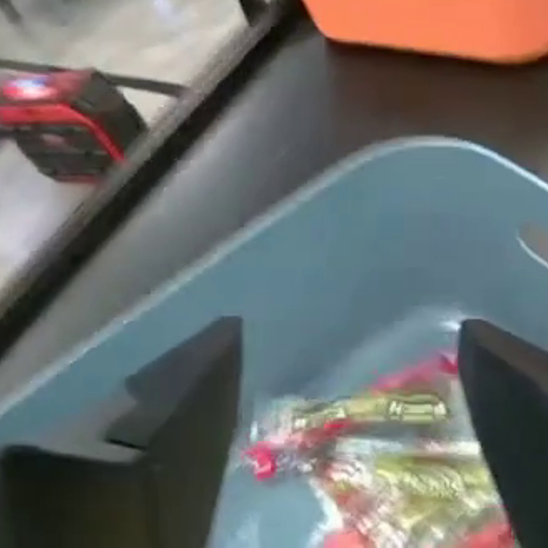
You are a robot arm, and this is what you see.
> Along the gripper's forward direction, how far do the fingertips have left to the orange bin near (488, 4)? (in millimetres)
335
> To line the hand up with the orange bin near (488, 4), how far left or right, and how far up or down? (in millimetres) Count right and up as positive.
(124, 92)
